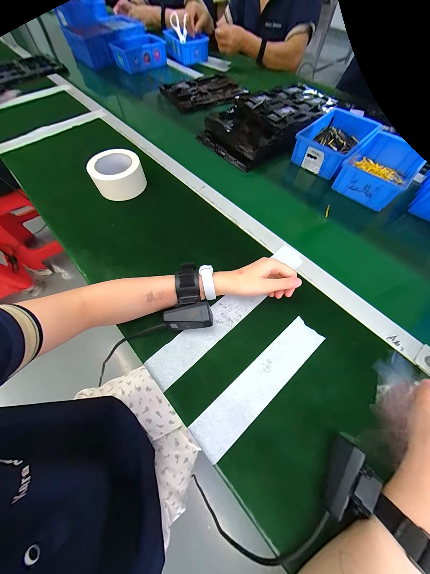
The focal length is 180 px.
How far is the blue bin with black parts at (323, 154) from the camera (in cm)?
49.3
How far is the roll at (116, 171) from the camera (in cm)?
43.3
